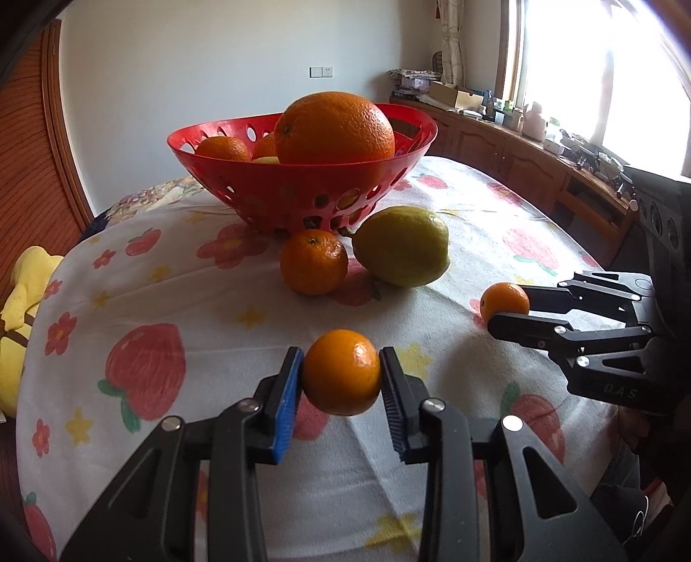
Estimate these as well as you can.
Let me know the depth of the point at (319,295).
about 18.8 cm

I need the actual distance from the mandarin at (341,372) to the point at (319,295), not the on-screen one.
about 9.6 cm

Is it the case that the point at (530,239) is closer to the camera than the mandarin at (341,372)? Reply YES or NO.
NO

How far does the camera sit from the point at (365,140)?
about 14.2 cm

